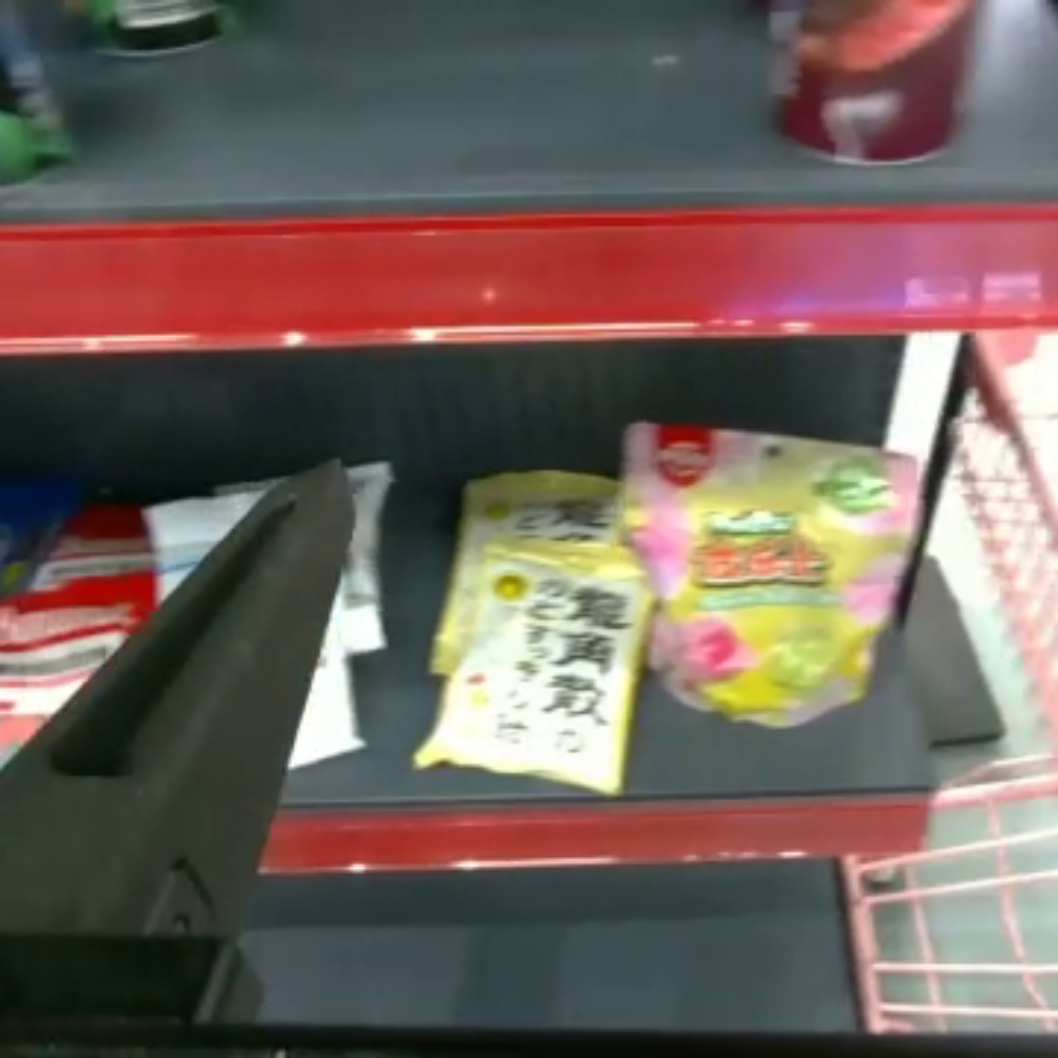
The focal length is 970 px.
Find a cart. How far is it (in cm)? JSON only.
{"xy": [1041, 900], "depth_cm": 100.7}
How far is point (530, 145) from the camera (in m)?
0.327
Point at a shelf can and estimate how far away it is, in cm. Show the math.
Location: (871, 54)
Endpoints: (777, 82), (962, 82)
Apparent span = 962 - 777 = 185 px
Actual span ~ 5.8 cm
Distance from the camera = focal length * actual span / apparent span = 970 * 5.8 / 185 = 30.4 cm
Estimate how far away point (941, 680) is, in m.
1.135
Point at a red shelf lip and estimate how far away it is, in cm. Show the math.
Location: (800, 268)
Endpoints: (443, 220), (446, 343)
Apparent span = sqrt((446 - 443)**2 + (343 - 220)**2) = 123 px
Actual span ~ 3.9 cm
Distance from the camera = focal length * actual span / apparent span = 970 * 3.9 / 123 = 30.8 cm
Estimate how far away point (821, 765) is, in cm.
62.7
